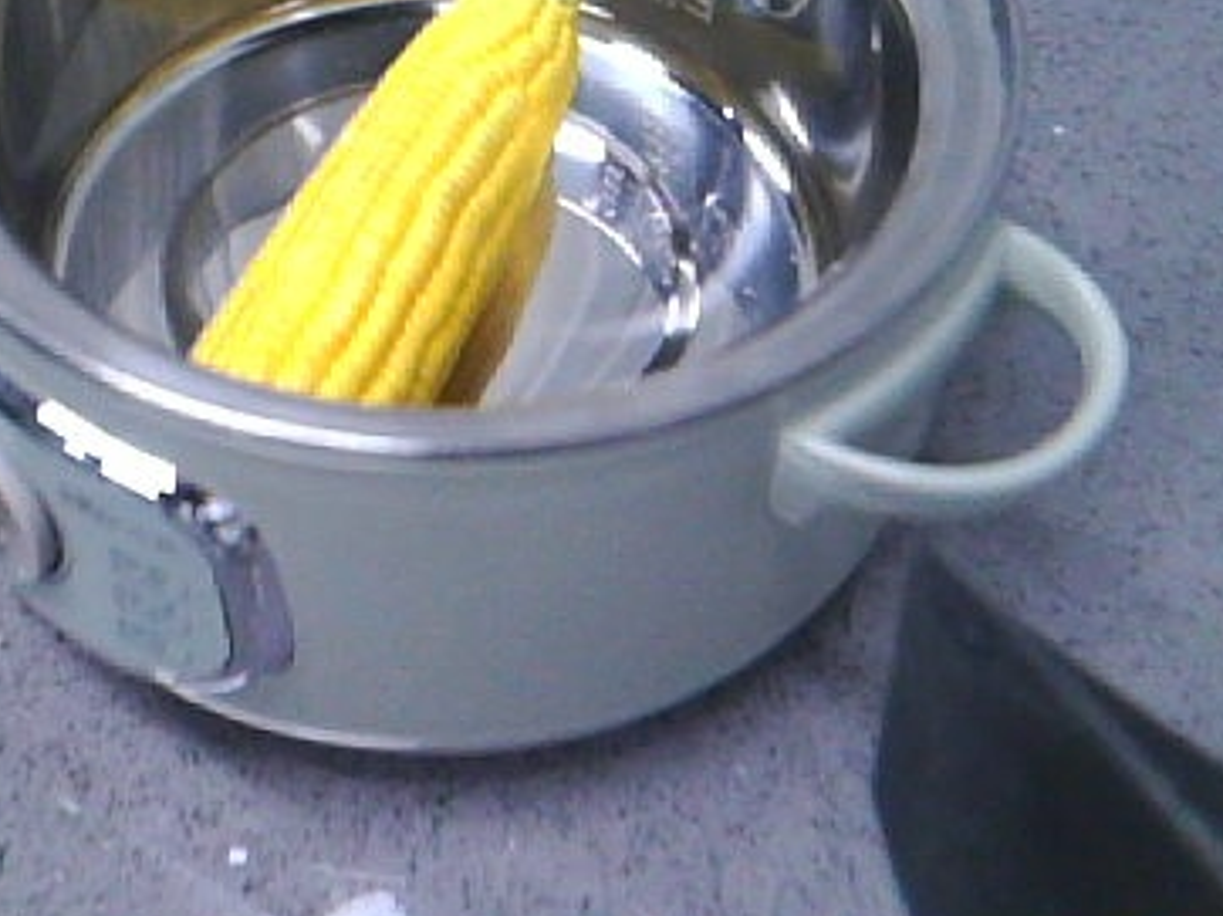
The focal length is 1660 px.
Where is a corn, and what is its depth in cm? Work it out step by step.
Location: (366, 288)
Edges: (341, 132), (517, 252)
Size in the image = √((517 − 341)² + (252 − 132)²) = 213 px
Physical size ≈ 4.9 cm
Depth = focal length × physical size / size in the image = 1660 × 4.9 / 213 = 38.2 cm
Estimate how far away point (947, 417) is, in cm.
44.4
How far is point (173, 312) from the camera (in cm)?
42.5
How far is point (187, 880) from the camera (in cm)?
36.5
